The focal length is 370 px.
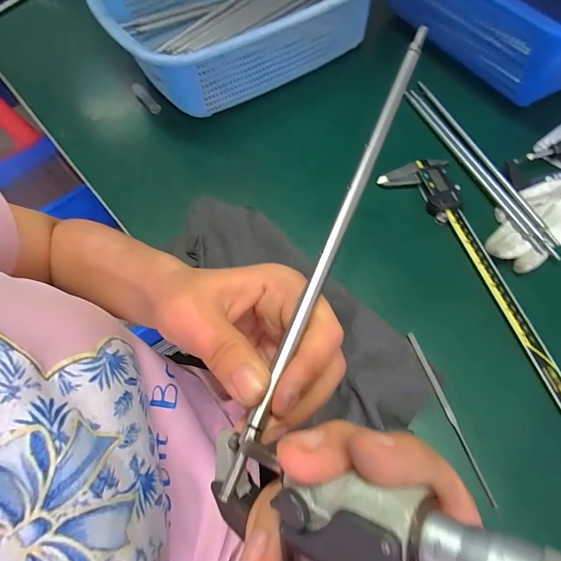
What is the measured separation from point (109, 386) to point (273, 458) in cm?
13.5

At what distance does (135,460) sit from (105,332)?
0.080 m

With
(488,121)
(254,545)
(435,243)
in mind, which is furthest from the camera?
(488,121)

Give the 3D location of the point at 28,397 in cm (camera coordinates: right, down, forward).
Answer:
(-11.9, 5.7, 18.3)

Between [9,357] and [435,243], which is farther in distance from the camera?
[435,243]

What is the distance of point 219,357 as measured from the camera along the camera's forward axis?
15.3cm

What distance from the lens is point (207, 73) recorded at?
423 millimetres

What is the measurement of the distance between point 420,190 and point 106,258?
0.312m

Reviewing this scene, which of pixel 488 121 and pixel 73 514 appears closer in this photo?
pixel 73 514

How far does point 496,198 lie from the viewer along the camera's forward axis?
1.196 ft

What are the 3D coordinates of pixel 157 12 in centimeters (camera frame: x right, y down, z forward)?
(-15.6, -34.7, 50.5)

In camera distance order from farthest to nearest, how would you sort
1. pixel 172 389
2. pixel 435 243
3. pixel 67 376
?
pixel 435 243 → pixel 172 389 → pixel 67 376

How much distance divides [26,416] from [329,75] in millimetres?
502

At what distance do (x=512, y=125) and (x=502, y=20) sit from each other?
0.375 ft

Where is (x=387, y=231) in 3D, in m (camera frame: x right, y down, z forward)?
(0.113, -0.050, 0.376)

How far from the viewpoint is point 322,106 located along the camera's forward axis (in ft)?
1.546

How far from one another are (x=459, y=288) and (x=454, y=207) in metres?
0.095

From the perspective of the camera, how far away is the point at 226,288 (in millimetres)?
176

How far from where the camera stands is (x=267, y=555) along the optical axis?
11.1cm

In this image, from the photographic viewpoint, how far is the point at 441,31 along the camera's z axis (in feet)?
1.627

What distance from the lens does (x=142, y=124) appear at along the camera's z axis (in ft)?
2.555

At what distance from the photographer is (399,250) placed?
362mm

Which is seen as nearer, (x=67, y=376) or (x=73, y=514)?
(x=73, y=514)
